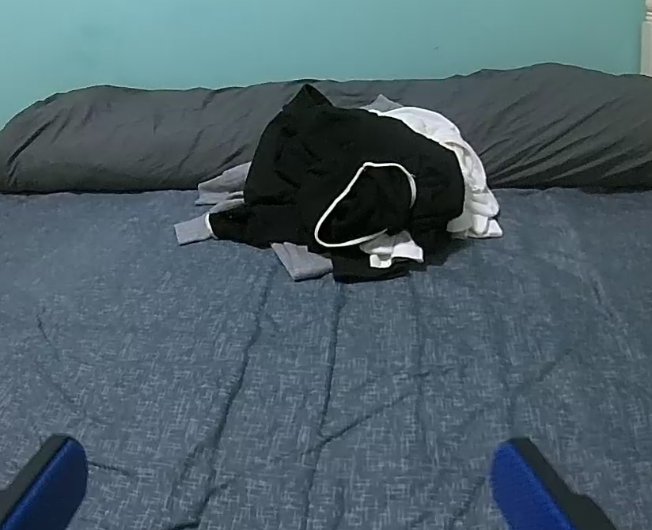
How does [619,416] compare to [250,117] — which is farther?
[250,117]

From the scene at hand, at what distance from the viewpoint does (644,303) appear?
0.640 meters

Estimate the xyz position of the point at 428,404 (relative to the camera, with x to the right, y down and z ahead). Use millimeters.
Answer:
(119, 158, 533)

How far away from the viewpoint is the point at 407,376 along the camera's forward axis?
573mm

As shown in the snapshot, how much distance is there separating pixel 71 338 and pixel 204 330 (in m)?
0.210

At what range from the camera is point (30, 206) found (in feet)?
3.497

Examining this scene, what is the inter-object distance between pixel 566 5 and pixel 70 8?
1.431m

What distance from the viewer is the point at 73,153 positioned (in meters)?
1.069

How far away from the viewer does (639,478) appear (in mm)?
400

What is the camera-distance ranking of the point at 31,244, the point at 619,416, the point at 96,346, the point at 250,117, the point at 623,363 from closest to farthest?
the point at 619,416
the point at 623,363
the point at 96,346
the point at 31,244
the point at 250,117

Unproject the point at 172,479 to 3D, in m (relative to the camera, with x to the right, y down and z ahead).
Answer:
(-0.162, 0.227, 0.461)

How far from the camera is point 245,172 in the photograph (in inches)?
38.29

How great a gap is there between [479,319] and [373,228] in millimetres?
224

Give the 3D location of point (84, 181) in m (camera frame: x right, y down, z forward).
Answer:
(-0.589, -0.214, 1.078)

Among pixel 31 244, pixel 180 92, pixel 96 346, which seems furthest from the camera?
pixel 180 92

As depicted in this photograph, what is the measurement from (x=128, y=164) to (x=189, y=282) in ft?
1.488

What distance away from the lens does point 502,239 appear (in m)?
0.839

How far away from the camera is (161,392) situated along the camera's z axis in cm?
56.5

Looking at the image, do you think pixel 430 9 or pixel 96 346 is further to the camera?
pixel 430 9

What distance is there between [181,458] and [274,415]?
118mm

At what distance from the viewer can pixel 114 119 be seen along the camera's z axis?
43.55 inches

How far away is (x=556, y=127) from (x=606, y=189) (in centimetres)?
18.3

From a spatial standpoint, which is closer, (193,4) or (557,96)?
(557,96)
